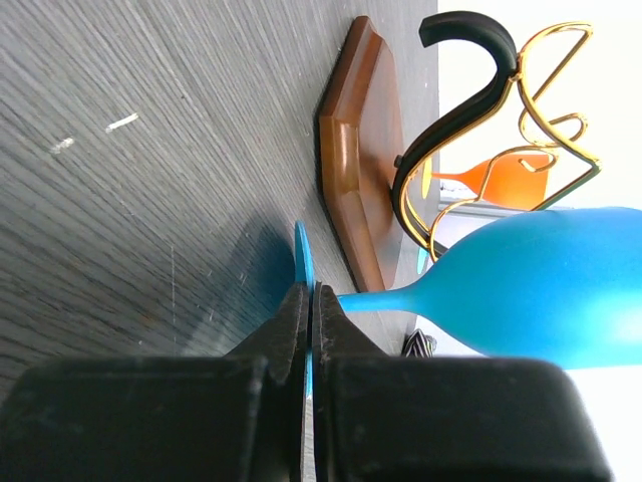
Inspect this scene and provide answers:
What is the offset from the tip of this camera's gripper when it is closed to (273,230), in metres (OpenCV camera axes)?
(-0.017, -0.025, 0.033)

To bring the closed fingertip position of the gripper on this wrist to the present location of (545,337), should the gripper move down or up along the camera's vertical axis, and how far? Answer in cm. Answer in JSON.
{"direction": "down", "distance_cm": 1.9}

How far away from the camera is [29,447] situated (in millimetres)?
30

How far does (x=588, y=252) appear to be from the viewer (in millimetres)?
154

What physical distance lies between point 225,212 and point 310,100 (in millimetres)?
89

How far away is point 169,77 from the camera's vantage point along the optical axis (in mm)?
112

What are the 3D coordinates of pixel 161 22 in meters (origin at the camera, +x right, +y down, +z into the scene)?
(-0.042, -0.061, 0.106)

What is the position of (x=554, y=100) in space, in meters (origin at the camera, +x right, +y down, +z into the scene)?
(0.387, -0.235, 0.633)

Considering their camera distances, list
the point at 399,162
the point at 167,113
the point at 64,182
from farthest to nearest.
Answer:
the point at 399,162
the point at 167,113
the point at 64,182

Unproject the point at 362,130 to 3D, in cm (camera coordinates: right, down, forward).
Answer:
(2.7, -6.6, 22.6)

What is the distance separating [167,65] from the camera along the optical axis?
0.362 feet

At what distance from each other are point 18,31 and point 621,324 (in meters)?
0.200

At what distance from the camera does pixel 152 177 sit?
0.365 ft

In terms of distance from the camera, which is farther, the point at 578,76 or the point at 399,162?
the point at 578,76

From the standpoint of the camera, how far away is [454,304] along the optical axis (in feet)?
0.556

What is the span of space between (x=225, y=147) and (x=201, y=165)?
1.5cm

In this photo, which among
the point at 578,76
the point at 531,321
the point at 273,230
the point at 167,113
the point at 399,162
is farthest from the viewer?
the point at 578,76

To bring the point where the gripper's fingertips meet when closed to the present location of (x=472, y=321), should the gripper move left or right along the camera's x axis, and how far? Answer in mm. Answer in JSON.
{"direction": "right", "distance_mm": 69}

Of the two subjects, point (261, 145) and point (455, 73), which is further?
point (455, 73)

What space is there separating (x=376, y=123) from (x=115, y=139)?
191mm

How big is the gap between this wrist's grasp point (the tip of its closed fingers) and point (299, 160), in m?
0.078

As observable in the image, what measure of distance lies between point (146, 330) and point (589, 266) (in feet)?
0.529

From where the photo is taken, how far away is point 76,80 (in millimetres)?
87

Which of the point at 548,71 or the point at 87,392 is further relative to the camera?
the point at 548,71

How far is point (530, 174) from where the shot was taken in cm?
53.2

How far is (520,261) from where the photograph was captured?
6.32 inches

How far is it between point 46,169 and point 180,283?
5.4 cm
